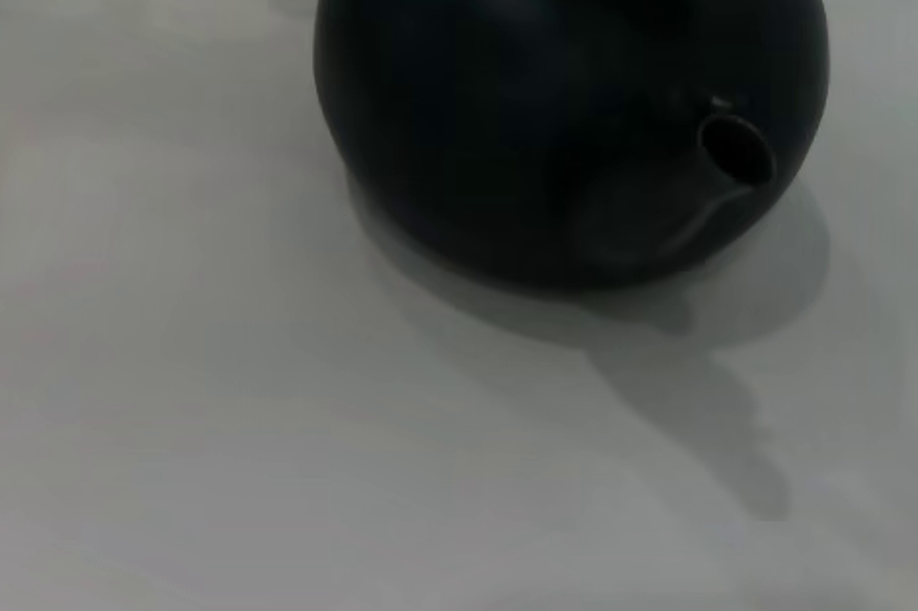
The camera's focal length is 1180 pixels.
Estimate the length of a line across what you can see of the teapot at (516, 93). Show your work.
True span: about 12.6 cm
Edge pixels: (319, 93), (825, 93)
Span in the image = 825 - 319 = 506 px
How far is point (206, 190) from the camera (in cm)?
32.6
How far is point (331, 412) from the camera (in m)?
0.27
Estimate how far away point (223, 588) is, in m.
0.24
